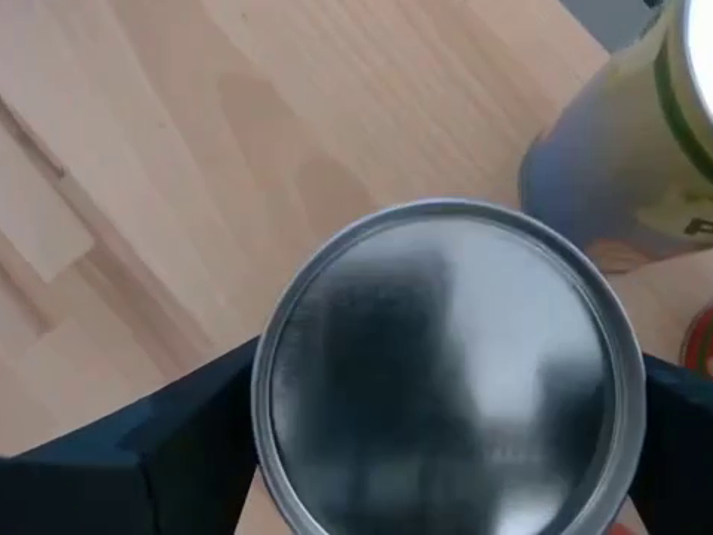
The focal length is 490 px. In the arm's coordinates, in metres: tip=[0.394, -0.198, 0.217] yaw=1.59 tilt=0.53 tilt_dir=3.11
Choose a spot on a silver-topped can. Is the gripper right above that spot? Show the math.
Silver-topped can: at (447, 390)
Where the gripper would land: (438, 353)
Gap right in the picture ~ -0.001 m
Gap up in the picture ~ -0.006 m
Picture right, in the arm's axes = (cos(yaw), sin(yaw)) = (cos(1.59), sin(1.59)) = (-0.019, 1.000)
Picture up, in the arm's axes = (-sin(yaw), cos(yaw)) = (-1.000, -0.019)
Move = gap right * picture right + gap up * picture up = -0.001 * (-0.019, 1.000) + (-0.006) * (-1.000, -0.019) = (0.006, -0.001) m
New position = tip + move = (0.394, -0.198) + (0.006, -0.001) = (0.400, -0.199) m
Length of the move = sqrt(0.006**2 + (-0.001)**2) = 0.006 m
Lined up (within 0.02 m)? 0.006 < 0.02, so yes
